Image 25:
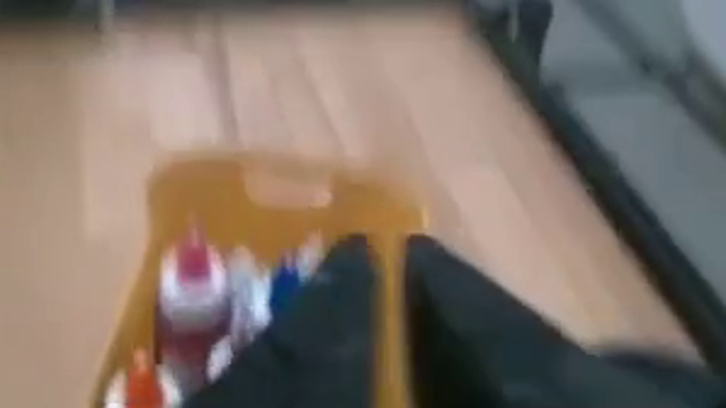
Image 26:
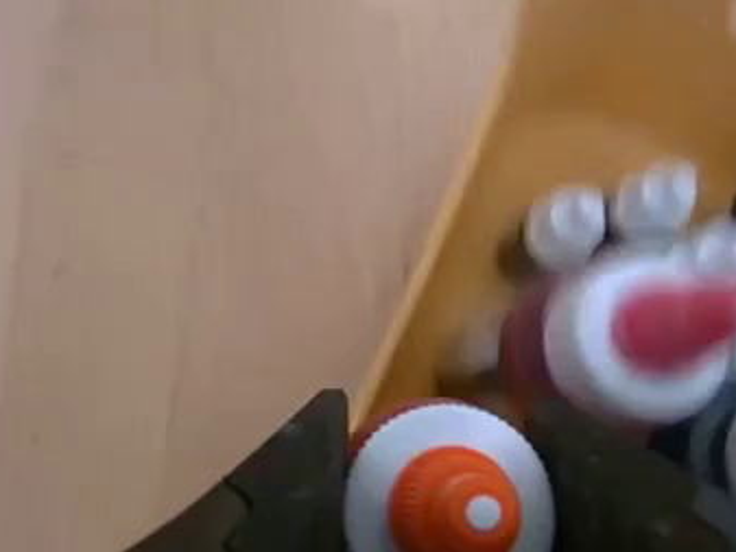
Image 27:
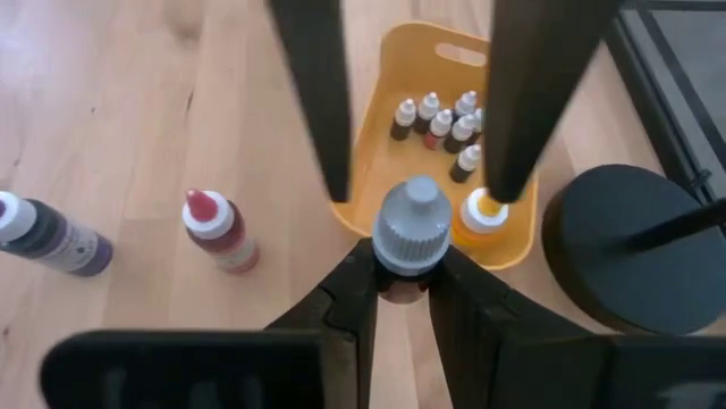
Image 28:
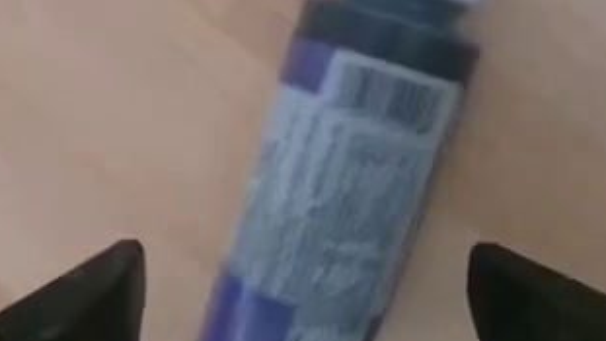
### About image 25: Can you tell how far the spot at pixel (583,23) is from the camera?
98.2 in

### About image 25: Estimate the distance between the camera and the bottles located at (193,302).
12.4 in

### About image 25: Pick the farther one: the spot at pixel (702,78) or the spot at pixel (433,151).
the spot at pixel (433,151)

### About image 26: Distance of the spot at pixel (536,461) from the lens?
3.4 in

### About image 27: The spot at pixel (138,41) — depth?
15.1 in

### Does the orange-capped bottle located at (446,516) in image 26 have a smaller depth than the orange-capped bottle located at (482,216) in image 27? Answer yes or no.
yes

